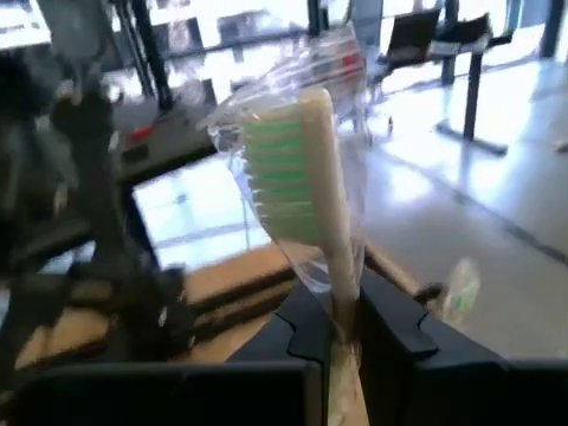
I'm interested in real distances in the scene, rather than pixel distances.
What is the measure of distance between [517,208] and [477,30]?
1229mm

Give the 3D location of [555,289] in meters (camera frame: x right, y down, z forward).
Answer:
(1.218, 0.342, 1.635)

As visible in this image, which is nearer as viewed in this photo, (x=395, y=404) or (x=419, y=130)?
(x=395, y=404)

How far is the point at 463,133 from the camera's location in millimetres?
3192

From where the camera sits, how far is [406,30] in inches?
94.16

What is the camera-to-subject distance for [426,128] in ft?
11.383

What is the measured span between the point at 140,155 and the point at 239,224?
1606 mm

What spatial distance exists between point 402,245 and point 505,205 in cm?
74.9

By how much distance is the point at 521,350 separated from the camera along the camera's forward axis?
1.406 metres

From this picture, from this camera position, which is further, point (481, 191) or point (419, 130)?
point (419, 130)

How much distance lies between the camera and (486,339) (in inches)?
58.26

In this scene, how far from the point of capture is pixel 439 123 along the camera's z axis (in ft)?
11.261

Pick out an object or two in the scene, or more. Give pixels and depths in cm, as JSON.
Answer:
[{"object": "wrapped toothbrush", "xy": [297, 178], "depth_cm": 7.9}]

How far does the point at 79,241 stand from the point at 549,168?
2855 mm

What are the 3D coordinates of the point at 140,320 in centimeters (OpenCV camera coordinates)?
(-20.3, 15.2, 55.4)

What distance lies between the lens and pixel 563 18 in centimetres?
418.3

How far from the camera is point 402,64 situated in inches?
91.22
